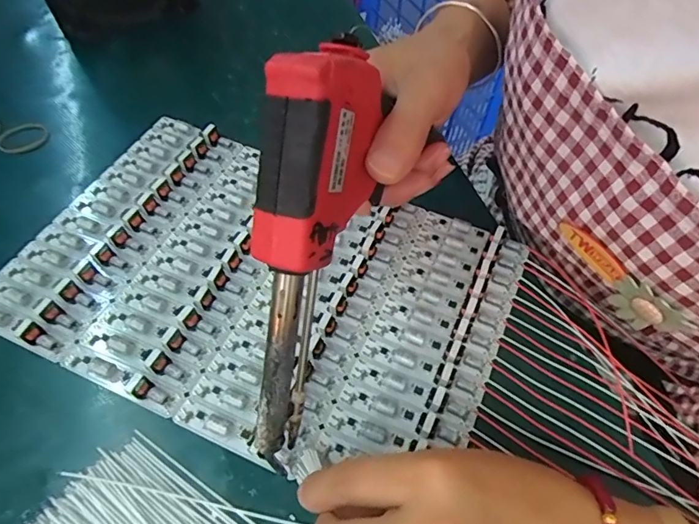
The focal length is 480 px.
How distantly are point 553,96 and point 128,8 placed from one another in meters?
0.40

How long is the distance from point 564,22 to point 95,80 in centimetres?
38.8

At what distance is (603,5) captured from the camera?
19.3 cm

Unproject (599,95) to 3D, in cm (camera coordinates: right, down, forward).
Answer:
(10.4, -6.9, 19.4)

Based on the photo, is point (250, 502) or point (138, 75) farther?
point (138, 75)

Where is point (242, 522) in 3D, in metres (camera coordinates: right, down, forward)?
(-0.052, 0.128, 0.239)

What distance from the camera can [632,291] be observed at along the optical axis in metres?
0.22

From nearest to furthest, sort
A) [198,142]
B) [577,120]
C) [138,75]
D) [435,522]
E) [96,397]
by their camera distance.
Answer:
[435,522]
[577,120]
[96,397]
[198,142]
[138,75]

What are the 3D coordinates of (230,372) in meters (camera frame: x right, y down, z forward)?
(-0.067, 0.063, 0.278)

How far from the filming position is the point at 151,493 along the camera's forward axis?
240 millimetres

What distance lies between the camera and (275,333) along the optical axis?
205 millimetres

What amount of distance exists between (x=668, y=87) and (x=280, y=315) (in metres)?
0.18

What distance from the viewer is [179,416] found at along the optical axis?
0.870 ft

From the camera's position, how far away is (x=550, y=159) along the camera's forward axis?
23.4cm

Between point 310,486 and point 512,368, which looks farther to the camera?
point 512,368

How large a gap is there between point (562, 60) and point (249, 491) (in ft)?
0.83

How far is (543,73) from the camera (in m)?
0.22

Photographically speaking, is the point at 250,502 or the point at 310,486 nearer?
the point at 310,486

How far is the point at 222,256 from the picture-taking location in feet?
1.01

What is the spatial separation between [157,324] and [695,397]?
1.289 feet

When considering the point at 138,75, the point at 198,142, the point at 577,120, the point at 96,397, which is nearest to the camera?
the point at 577,120

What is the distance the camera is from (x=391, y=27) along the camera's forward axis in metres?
1.29

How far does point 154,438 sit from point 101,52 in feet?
1.18
